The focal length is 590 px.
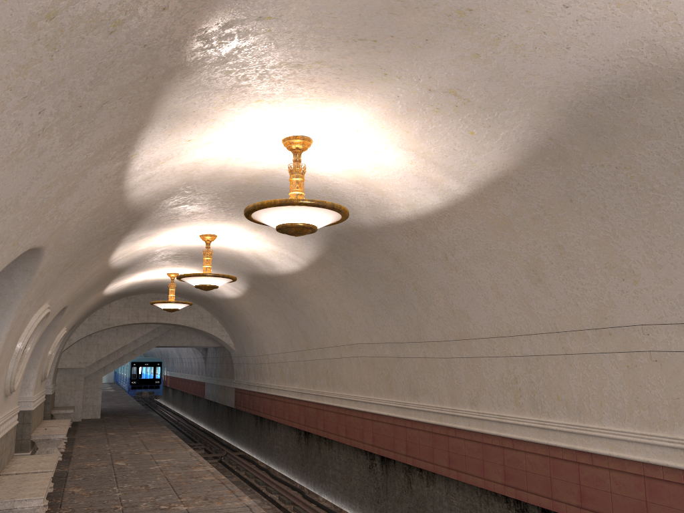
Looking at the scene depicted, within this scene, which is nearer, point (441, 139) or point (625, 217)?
point (625, 217)

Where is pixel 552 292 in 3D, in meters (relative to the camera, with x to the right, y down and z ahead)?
(2.13, 0.36, 5.98)

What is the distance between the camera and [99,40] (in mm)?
2631

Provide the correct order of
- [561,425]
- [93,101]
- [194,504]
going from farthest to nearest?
1. [194,504]
2. [561,425]
3. [93,101]

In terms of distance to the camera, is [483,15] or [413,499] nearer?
[483,15]

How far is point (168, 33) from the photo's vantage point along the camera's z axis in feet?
9.94

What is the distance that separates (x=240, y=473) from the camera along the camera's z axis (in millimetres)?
15511

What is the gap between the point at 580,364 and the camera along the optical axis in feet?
19.5

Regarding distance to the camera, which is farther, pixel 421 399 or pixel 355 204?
pixel 421 399

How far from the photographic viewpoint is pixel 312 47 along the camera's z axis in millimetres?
3966

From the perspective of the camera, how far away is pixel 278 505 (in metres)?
12.3

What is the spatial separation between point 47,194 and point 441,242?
172 inches

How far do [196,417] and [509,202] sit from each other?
24.9 meters

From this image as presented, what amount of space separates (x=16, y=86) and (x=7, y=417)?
22.0 ft

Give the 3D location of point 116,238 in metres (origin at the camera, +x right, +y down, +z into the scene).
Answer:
(-3.03, -0.24, 7.96)

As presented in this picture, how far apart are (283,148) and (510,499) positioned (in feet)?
16.0

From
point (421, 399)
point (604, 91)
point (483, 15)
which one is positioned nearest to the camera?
point (483, 15)

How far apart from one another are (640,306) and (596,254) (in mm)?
565

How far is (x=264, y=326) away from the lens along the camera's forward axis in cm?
1549

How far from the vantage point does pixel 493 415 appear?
7.26 metres

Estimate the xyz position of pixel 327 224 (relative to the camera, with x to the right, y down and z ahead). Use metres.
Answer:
(-0.14, -0.31, 5.73)

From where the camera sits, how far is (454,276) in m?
7.25

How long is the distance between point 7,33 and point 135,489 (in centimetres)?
826
